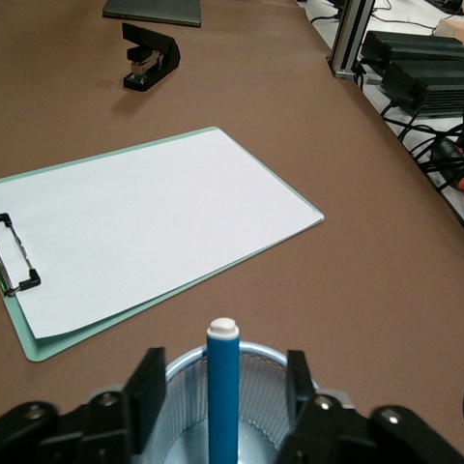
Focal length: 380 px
**Question:** how much do i slide the jaws over and up or down so they're lined up on the blue marker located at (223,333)
(Unit: millimetres)
**Answer:** left by 2 millimeters; up by 15 millimeters

